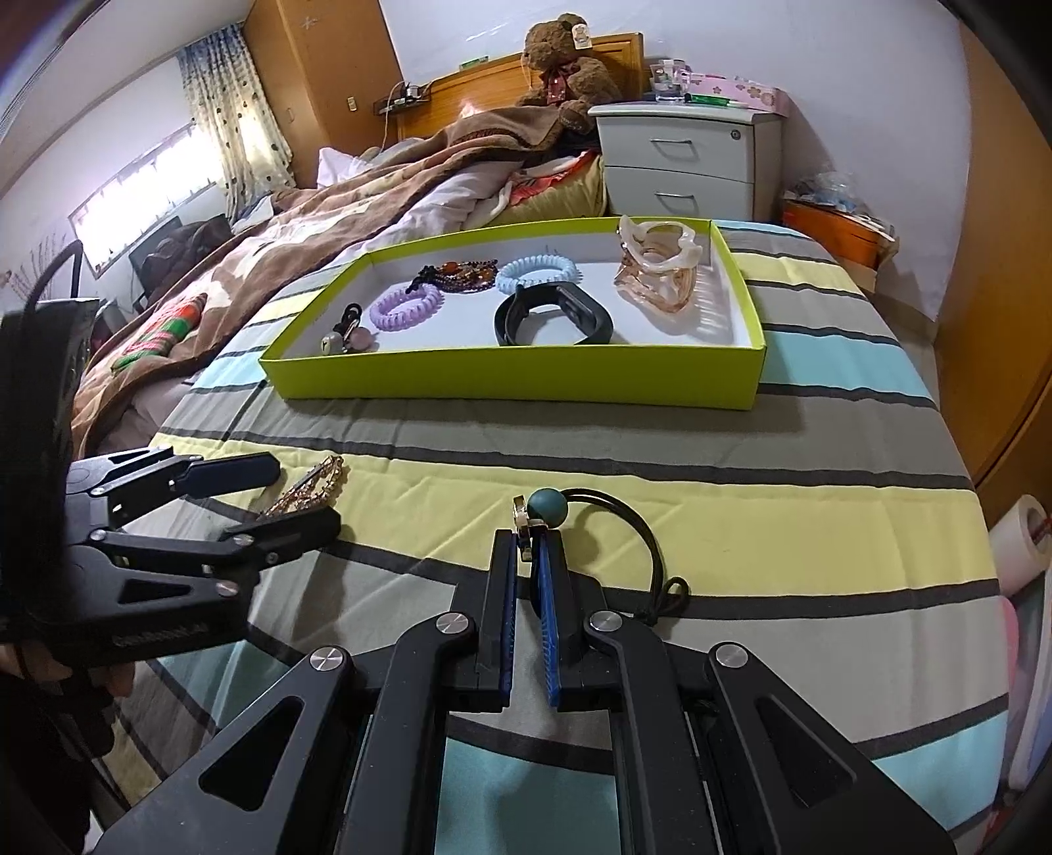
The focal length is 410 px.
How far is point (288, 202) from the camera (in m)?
1.492
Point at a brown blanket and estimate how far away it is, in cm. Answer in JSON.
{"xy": [454, 146], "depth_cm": 86.5}
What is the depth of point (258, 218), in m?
1.778
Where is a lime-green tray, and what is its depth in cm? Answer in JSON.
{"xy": [688, 375], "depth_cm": 15.0}
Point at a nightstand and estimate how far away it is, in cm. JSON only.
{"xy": [674, 158], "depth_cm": 70.8}
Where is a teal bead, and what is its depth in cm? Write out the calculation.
Pixel: (546, 506)
Edge pixels: (530, 496), (566, 515)
Apparent size = sqrt((566 - 530)^2 + (515 - 496)^2) = 41 px
Real size ≈ 1.3 cm
Depth = focal length * real size / apparent size = 410 * 1.3 / 41 = 13.0 cm
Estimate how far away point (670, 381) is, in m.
0.154
